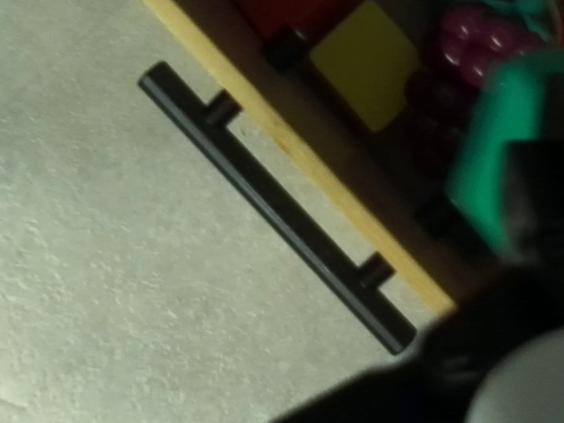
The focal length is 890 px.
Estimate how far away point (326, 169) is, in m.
0.230
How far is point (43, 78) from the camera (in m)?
0.372
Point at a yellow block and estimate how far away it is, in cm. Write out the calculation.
Position in the image: (366, 58)
Edge pixels: (337, 26), (404, 103)
Apparent span = √((404 - 337)² + (103 - 26)²) = 102 px
Physical span ≈ 4.0 cm
Depth = focal length × physical span / apparent span = 890 × 4.0 / 102 = 34.9 cm
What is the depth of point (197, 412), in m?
0.381
